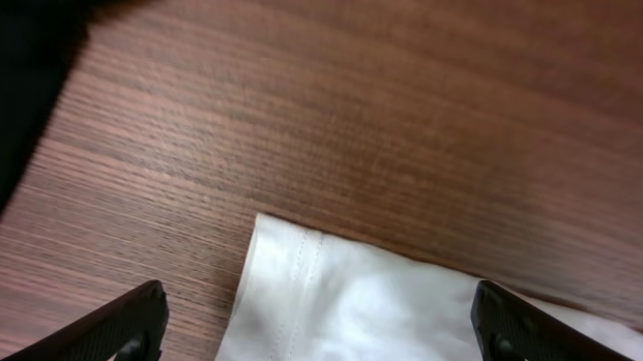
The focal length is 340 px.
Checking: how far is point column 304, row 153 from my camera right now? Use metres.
Somewhere near 0.132 metres.
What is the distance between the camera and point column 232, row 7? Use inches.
Point column 232, row 7 sits about 5.2 inches away.
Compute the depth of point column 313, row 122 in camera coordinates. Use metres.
The camera is 0.132 metres from point column 313, row 122.
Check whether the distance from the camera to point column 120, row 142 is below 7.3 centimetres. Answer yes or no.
No.
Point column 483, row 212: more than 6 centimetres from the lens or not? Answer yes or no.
Yes.
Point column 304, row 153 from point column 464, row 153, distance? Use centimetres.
They're about 6.4 centimetres apart.
